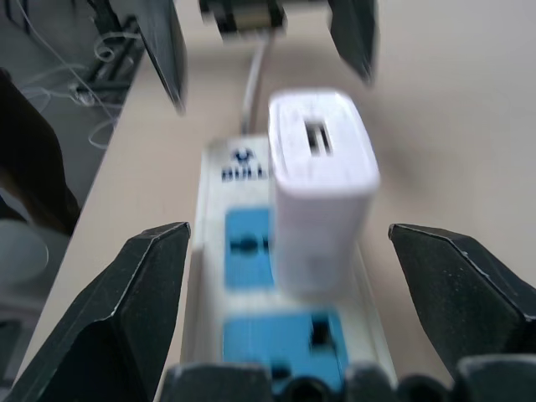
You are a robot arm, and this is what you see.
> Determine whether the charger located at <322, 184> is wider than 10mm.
Yep.
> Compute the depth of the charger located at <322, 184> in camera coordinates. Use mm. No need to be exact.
Approx. 80mm.
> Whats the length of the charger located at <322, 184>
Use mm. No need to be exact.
Approx. 64mm.
